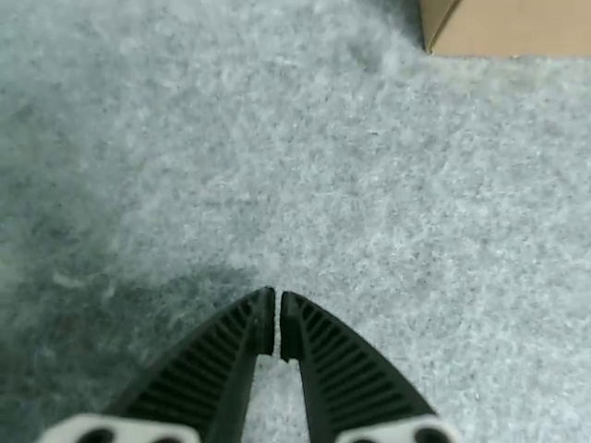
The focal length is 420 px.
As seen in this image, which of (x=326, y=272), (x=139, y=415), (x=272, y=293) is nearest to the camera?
(x=139, y=415)

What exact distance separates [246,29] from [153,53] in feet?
0.123

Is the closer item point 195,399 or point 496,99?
point 195,399

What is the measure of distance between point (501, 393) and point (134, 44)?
18.5 cm

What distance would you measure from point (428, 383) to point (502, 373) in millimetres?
27

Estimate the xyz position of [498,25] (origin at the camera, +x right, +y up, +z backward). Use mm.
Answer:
(73, 74, -158)

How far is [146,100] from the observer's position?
15.7 cm

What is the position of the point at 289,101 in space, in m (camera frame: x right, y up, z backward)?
(-0.006, 0.047, -0.162)

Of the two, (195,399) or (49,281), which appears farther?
(49,281)

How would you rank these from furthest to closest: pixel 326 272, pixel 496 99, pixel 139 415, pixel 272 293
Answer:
1. pixel 496 99
2. pixel 326 272
3. pixel 272 293
4. pixel 139 415

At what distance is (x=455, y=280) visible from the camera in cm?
15.1

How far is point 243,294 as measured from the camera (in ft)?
0.465

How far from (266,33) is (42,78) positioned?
86 mm

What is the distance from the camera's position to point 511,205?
0.160 meters

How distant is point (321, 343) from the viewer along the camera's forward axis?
0.343ft

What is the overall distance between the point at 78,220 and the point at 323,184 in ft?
0.283

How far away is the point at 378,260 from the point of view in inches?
5.92

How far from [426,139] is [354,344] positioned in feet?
0.309

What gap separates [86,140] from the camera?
5.92 inches

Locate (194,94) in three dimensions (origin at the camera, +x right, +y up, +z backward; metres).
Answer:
(-0.042, 0.049, -0.159)

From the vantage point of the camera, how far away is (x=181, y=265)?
14.2 cm

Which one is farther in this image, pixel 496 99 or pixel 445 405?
pixel 496 99

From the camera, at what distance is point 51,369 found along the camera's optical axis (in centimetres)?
13.1
